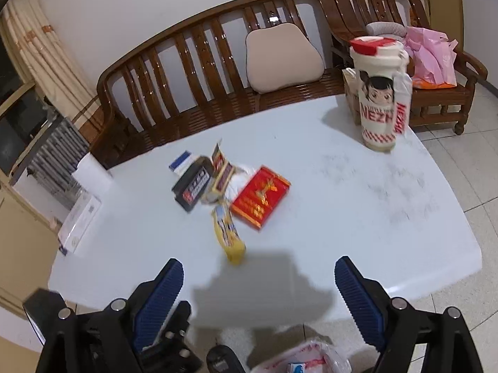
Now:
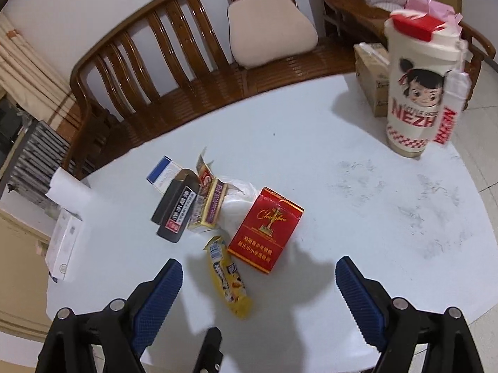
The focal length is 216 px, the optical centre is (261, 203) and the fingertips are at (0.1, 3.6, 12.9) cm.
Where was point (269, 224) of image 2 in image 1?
[263, 191]
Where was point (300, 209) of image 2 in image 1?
[287, 183]
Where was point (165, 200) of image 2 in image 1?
[184, 176]
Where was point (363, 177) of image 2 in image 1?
[340, 165]
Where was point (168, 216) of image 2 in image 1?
[186, 188]
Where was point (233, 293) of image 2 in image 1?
[230, 242]
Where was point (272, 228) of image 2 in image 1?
[266, 194]
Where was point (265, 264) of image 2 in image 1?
[258, 219]
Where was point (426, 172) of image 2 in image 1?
[395, 162]
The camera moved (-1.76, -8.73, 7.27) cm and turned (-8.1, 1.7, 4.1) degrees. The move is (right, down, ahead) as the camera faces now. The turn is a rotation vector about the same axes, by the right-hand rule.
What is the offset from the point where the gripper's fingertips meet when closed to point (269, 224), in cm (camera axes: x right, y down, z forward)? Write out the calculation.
Same point in image 1: (263, 191)
Lens distortion: small
Corrected for the turn = (263, 191) rotated by (8.1, -1.7, -4.1) degrees = (255, 160)
Parallax in y = 160 - 224 = -64 px
Pixels from centre = 160 - 203 = -43 px
Depth = (focal length · move down - pixels from centre · move ahead) / parallax = (216 · (-8.73) - (-43) · 7.27) / (-64) = (-1885.68 - (-312.61)) / (-64) = -1573.07 / (-64) = 24.6 cm
Right of the camera = (x - centre x) · depth / focal length = (269 - 261) · 24.6 / 216 = 0.9 cm
Down from the camera = (y - centre y) · depth / focal length = (224 - 203) · 24.6 / 216 = 2.4 cm
From the fingertips = (right, down, depth) - fingertips = (0.9, 2.4, 24.6) - (0.1, 3.6, 12.9) = (0.8, -1.2, 11.7) cm
Between the fingers? no
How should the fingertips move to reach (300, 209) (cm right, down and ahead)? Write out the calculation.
Same point in image 1: (287, 183)
Lens distortion: small
Corrected for the turn = (287, 183) rotated by (8.1, -1.7, -4.1) degrees = (278, 150)
Parallax in y = 150 - 209 = -59 px
Pixels from centre = 150 - 203 = -53 px
Depth = (focal length · move down - pixels from centre · move ahead) / parallax = (216 · (-8.73) - (-53) · 7.27) / (-59) = (-1885.68 - (-385.31)) / (-59) = -1500.37 / (-59) = 25.4 cm
Right of the camera = (x - centre x) · depth / focal length = (300 - 261) · 25.4 / 216 = 4.6 cm
Down from the camera = (y - centre y) · depth / focal length = (209 - 203) · 25.4 / 216 = 0.7 cm
From the fingertips = (right, down, depth) - fingertips = (4.6, 0.7, 25.4) - (0.1, 3.6, 12.9) = (4.5, -2.9, 12.5) cm
Between the fingers? no
